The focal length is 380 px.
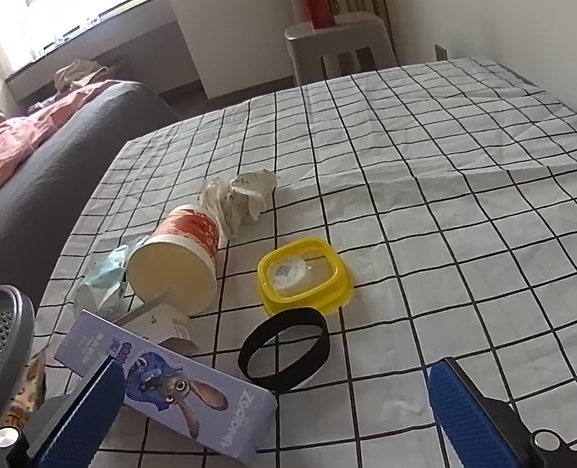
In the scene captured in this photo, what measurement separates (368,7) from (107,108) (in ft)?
4.303

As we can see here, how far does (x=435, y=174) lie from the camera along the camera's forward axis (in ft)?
1.125

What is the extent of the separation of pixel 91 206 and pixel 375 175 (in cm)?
37.8

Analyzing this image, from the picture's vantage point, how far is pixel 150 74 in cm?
223.2

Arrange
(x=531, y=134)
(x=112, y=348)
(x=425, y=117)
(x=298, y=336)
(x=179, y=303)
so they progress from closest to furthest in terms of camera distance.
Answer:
(x=112, y=348)
(x=298, y=336)
(x=179, y=303)
(x=531, y=134)
(x=425, y=117)

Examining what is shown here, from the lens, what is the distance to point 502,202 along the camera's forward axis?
11.84 inches

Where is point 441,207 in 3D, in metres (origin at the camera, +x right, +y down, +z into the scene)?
(0.135, -0.024, 0.316)

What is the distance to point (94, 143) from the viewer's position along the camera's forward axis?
87.6 cm

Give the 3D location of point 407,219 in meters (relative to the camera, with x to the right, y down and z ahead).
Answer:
(0.102, -0.013, 0.315)

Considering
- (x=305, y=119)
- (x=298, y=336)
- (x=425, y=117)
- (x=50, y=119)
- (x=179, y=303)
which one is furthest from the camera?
(x=50, y=119)

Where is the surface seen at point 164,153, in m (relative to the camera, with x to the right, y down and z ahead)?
(-0.200, -0.133, 0.584)

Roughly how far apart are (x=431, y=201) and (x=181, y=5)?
194.7 cm

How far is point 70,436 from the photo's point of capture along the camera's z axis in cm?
6.8

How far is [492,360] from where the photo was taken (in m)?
0.199

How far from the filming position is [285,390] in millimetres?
223

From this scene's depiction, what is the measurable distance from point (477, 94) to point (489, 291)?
0.358 metres

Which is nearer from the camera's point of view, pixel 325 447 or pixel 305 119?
pixel 325 447

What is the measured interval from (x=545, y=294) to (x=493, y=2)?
2.475 feet

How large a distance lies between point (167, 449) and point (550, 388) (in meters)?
0.241

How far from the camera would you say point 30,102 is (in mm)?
2163

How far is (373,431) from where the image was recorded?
0.618ft

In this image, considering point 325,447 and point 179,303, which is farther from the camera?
point 179,303

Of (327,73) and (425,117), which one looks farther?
(327,73)
